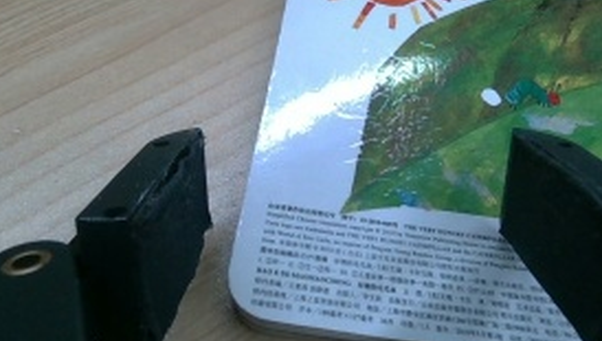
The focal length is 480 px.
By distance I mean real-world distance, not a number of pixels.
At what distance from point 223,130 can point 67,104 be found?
0.042 m

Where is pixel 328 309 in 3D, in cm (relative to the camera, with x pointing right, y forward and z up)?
(0.6, 10.2, -2.9)

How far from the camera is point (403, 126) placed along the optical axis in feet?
0.410

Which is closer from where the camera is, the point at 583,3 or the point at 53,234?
the point at 53,234

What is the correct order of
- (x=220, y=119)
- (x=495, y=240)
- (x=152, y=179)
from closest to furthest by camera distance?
(x=152, y=179) < (x=495, y=240) < (x=220, y=119)

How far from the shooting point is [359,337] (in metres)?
0.102

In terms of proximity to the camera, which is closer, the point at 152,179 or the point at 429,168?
the point at 152,179

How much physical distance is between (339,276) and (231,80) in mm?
63

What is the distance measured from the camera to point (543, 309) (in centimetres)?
10.0

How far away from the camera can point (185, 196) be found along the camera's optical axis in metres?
0.082

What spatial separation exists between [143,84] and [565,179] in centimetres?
10.5

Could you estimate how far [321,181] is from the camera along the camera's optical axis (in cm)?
11.7

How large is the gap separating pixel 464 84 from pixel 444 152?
2.4 cm

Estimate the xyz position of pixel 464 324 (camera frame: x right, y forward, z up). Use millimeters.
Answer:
(35, 103, -32)

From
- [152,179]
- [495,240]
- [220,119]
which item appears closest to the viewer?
[152,179]

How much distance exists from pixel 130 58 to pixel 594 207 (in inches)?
4.68

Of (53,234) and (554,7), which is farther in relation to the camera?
(554,7)

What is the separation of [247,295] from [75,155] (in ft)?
0.186

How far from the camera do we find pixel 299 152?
12.0 cm

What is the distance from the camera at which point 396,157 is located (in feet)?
0.397

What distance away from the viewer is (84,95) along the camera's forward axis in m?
0.128

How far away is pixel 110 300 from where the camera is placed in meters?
0.067

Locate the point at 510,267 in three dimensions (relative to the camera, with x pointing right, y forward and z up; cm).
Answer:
(4.2, 9.7, -1.9)
